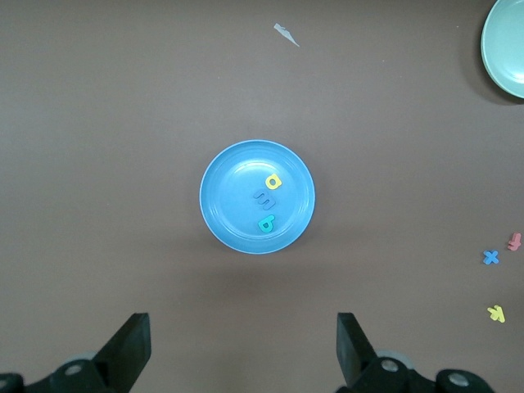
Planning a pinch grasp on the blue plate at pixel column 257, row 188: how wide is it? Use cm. 19.6 centimeters.
